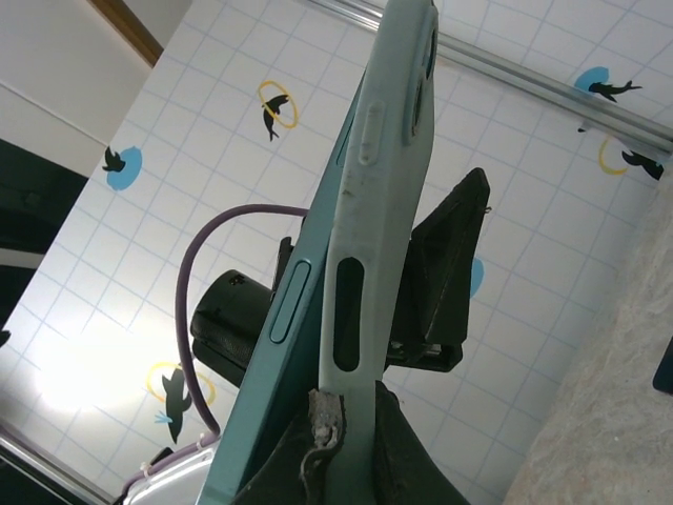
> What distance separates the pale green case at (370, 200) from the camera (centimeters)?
about 8.4 centimeters
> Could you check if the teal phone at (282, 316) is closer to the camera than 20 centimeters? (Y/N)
Y
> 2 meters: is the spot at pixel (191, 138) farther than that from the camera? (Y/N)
N
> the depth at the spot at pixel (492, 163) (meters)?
about 0.754 meters
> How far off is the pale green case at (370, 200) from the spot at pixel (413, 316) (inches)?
about 4.9 inches
